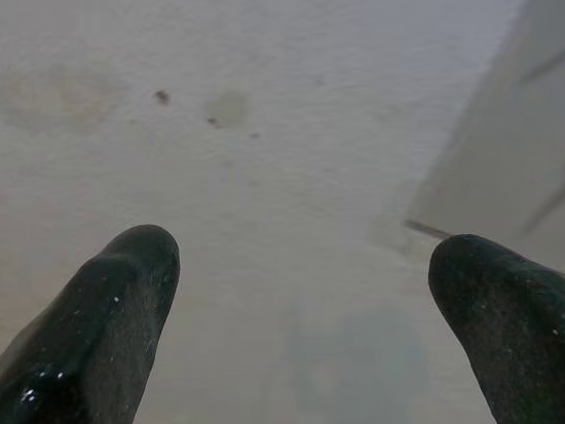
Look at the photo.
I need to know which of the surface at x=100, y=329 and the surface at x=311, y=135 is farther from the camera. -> The surface at x=311, y=135
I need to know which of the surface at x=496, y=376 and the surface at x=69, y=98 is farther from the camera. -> The surface at x=69, y=98
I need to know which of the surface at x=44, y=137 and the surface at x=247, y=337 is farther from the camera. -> The surface at x=247, y=337
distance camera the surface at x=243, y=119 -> 27.1cm
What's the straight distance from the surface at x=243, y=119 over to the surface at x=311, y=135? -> 4.6cm
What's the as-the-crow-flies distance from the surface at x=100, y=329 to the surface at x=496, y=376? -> 7.2cm
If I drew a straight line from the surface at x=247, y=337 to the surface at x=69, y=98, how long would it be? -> 22.2cm
